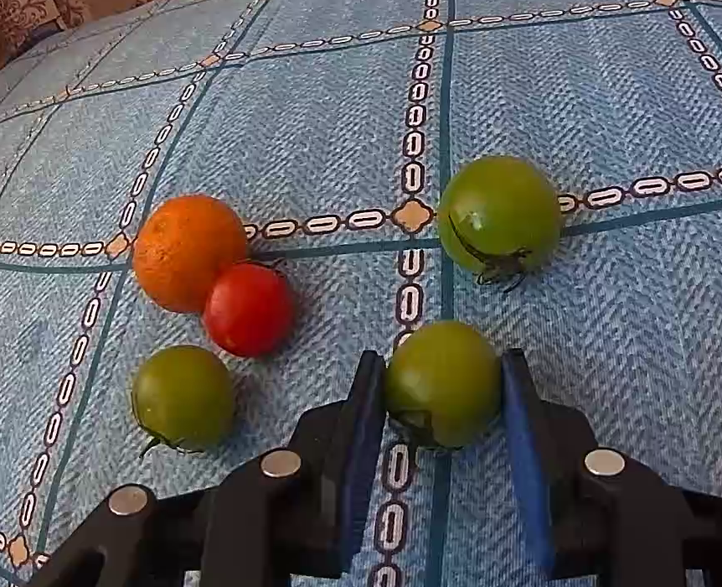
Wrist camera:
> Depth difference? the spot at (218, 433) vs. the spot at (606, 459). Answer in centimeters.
5.8 cm.
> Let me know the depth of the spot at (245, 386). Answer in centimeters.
15.0 cm.
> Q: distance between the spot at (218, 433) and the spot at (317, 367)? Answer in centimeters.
3.4 cm.
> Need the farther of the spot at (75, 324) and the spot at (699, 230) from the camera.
The spot at (75, 324).
